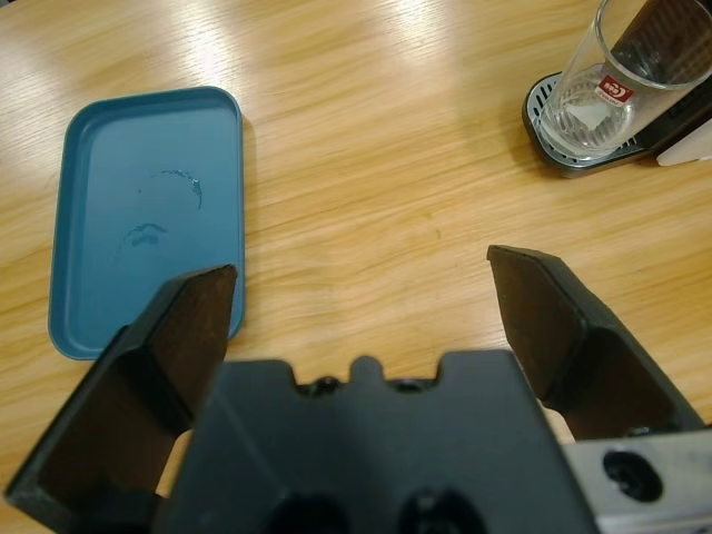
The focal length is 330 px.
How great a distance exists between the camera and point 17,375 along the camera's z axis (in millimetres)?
283

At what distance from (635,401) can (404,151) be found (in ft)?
0.877

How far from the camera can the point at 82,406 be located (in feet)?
0.196

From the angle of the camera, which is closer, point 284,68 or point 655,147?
point 655,147

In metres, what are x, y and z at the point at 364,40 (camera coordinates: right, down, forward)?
(0.001, -0.233, 0.309)

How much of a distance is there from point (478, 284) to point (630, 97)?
0.147m

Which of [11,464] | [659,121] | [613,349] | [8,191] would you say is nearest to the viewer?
[613,349]

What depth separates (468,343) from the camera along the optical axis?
26.3cm

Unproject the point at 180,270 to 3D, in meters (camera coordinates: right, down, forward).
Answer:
(-0.158, -0.015, 0.286)

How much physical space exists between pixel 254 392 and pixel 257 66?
13.96 inches

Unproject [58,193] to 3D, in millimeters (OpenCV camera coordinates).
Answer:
(-279, -87, 297)

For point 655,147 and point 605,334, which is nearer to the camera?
point 605,334

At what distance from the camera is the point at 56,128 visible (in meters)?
0.316

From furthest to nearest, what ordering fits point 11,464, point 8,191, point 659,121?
point 8,191 → point 11,464 → point 659,121

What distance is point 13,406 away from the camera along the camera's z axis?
0.916ft

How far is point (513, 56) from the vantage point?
0.297 m

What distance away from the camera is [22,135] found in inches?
12.52

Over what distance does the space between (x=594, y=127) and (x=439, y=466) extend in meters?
0.260

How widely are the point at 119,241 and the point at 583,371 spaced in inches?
13.80

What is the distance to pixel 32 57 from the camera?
1.090 ft

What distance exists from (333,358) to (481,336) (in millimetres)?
120

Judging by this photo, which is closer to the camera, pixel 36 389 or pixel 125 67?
pixel 36 389

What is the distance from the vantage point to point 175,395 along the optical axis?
0.265 ft
